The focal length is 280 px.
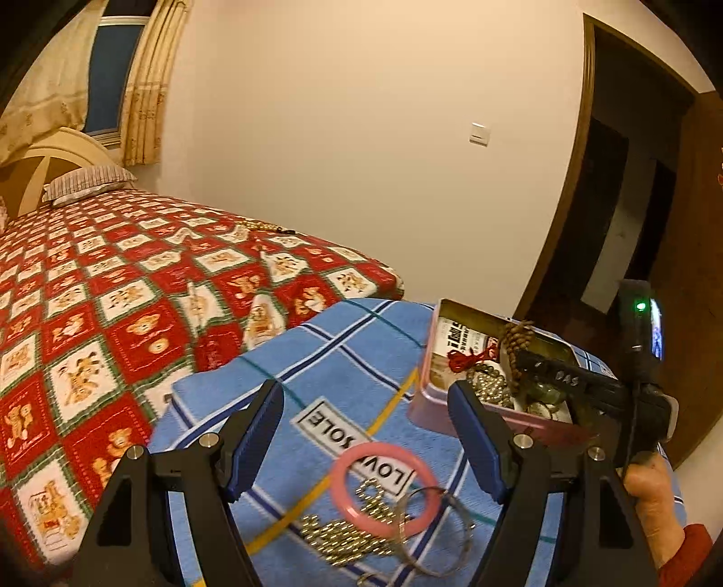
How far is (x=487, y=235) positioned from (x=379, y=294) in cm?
95.8

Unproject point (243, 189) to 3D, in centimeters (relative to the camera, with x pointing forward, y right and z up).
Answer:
(161.3, -80.7, 81.5)

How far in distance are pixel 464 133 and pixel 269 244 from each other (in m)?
1.079

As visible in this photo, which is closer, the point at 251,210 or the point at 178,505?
the point at 178,505

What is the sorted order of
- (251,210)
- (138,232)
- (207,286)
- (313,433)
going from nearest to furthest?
1. (313,433)
2. (207,286)
3. (138,232)
4. (251,210)

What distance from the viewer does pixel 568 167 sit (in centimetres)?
87.3

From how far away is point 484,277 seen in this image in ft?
4.192

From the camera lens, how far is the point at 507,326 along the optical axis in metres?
0.308

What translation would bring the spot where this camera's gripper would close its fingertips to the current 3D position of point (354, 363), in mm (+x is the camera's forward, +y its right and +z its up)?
(127, -9, -14)

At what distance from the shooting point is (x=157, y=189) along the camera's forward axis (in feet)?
4.977

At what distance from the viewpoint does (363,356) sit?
0.888 ft

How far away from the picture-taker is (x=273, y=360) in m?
0.227

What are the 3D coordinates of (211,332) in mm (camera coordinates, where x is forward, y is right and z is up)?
(258, -159, -22)

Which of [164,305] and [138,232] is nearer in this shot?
[164,305]

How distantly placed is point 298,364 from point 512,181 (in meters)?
1.255

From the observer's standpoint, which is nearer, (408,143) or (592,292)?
(408,143)

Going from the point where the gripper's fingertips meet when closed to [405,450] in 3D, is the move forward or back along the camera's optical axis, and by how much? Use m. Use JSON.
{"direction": "forward", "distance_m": 0.063}

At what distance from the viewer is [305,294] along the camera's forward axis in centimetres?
37.6

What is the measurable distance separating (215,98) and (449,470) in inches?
93.30

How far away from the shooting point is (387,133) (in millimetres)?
1156

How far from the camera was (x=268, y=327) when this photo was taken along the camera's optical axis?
0.979 ft

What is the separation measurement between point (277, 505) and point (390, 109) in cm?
147.4

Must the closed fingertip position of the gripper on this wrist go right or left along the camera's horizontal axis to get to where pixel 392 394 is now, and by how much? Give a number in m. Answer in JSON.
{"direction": "right", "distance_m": 0.026}

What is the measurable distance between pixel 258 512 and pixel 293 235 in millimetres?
572

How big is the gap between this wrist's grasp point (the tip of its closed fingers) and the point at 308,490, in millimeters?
88

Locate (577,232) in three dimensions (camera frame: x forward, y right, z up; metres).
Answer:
(2.117, 2.156, 0.796)

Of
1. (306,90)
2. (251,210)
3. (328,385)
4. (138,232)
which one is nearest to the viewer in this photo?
(328,385)
